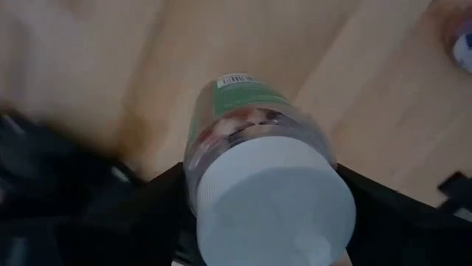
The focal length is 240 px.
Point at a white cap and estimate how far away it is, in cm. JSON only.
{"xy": [276, 210], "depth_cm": 7.6}
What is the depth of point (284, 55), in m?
0.210
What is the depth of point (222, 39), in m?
0.207
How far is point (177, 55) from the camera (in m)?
0.215
